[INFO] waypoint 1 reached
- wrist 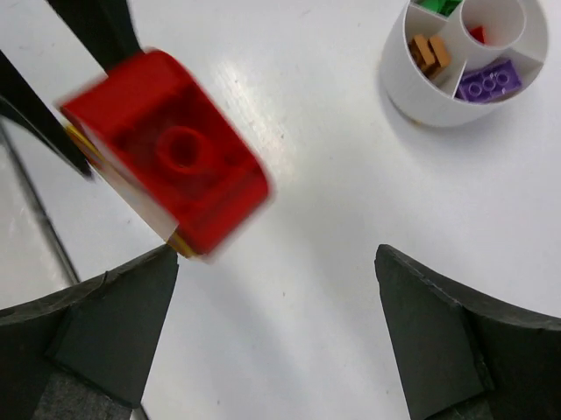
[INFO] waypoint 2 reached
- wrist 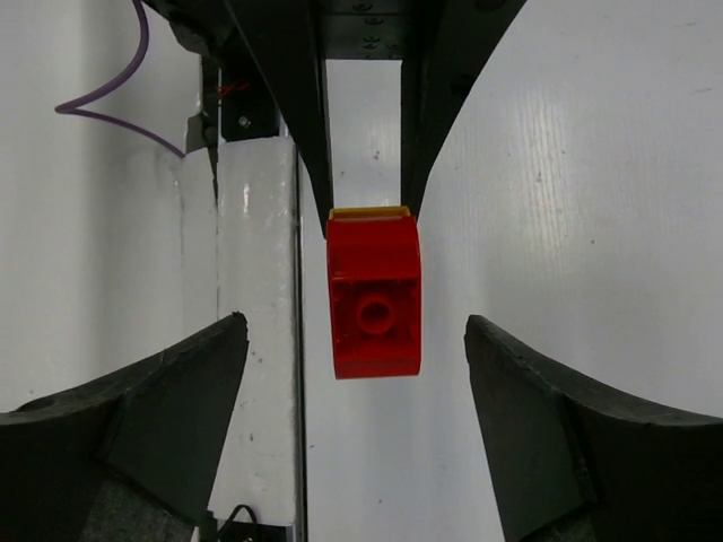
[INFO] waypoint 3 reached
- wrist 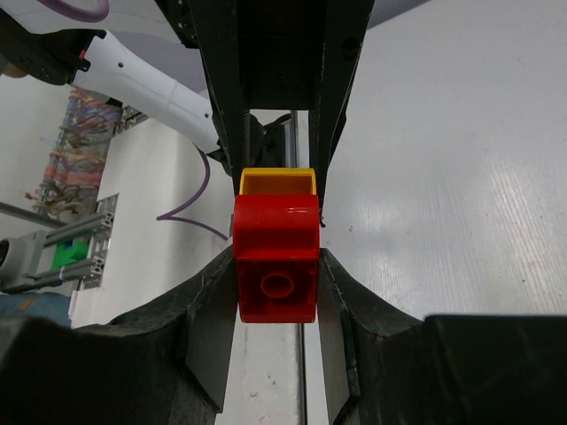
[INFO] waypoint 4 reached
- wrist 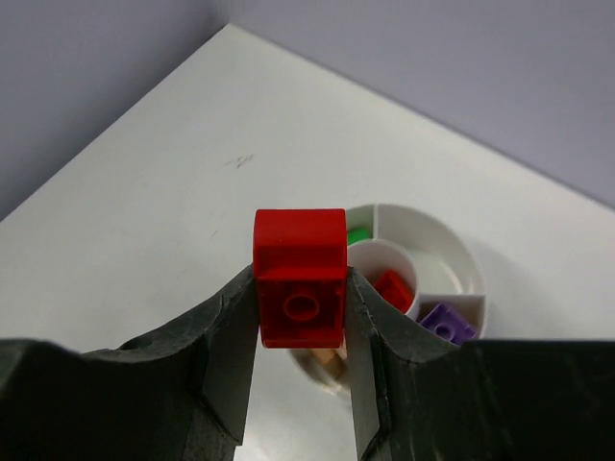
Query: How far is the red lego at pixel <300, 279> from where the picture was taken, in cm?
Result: 12.5 cm
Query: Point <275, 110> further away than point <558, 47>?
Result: yes
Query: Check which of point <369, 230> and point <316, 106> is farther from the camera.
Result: point <316, 106>
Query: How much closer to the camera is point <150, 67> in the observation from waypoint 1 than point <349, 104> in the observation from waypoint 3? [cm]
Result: 51.3 cm
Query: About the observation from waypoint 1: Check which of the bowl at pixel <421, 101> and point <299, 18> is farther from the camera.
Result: point <299, 18>
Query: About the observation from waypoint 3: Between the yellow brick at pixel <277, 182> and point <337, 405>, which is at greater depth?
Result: the yellow brick at pixel <277, 182>
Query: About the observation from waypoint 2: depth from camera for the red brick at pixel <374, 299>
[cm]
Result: 15.1 cm
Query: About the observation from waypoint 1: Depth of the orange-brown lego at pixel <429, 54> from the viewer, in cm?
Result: 33.3 cm
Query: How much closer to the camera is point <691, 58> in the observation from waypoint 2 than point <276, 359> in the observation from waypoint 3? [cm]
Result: 11.1 cm
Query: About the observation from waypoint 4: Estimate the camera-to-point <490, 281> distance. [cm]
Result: 34.1 cm
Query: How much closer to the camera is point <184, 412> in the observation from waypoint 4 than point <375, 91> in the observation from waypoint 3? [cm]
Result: 52.8 cm
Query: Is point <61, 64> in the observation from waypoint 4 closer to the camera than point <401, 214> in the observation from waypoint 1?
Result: no
